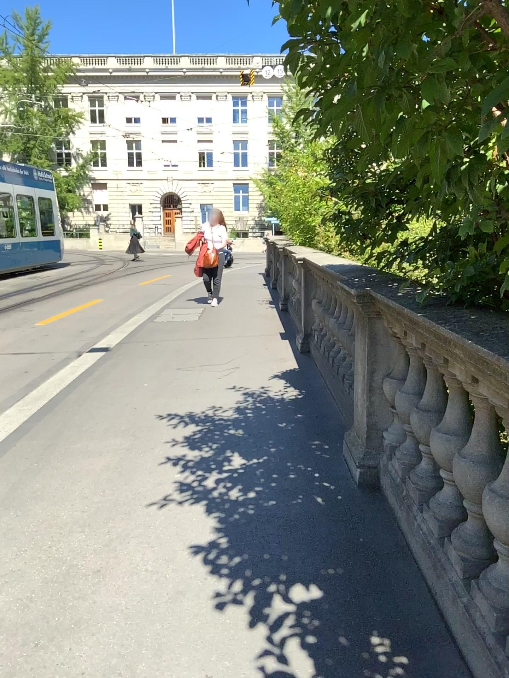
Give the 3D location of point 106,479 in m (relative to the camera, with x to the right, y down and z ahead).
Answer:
(-0.86, 0.82, 3.26)

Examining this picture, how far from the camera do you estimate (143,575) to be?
2309 mm

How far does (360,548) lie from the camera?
2426 millimetres

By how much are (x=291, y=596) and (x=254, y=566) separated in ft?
0.79

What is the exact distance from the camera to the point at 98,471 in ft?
11.0

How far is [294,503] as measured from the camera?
285cm

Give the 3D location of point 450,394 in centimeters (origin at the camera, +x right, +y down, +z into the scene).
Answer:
(74, 22, 215)

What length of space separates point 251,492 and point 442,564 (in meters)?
1.17

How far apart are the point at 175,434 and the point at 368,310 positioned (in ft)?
5.50

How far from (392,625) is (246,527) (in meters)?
0.85

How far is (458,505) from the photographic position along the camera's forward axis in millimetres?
2094

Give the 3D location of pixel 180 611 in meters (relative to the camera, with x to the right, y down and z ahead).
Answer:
(-0.27, 1.00, 2.07)

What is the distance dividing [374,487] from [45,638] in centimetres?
167

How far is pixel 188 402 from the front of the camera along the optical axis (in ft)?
15.0

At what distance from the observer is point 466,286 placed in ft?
6.86

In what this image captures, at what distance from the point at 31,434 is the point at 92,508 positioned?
1308 mm

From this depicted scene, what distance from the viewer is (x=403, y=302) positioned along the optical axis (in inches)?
91.0

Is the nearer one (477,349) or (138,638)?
(477,349)

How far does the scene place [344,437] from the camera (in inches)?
132
